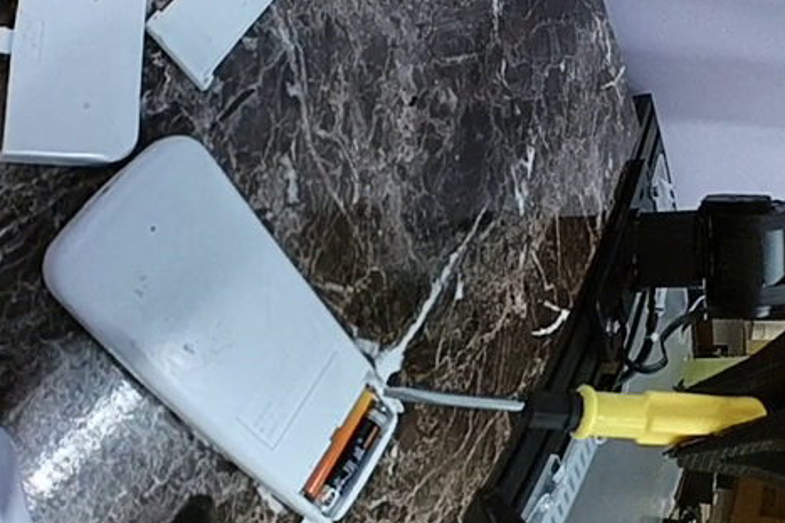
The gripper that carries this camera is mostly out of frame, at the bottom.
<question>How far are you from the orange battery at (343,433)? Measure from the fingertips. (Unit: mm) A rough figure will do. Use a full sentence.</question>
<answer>The straight-line distance between the gripper tips and the orange battery at (343,433) is 92 millimeters.</answer>
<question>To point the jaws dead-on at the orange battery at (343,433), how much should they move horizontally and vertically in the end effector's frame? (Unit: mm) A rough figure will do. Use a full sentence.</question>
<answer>The in-plane displacement from the gripper axis to the orange battery at (343,433) amounts to 1 millimeter to the right and 54 millimeters down.</answer>
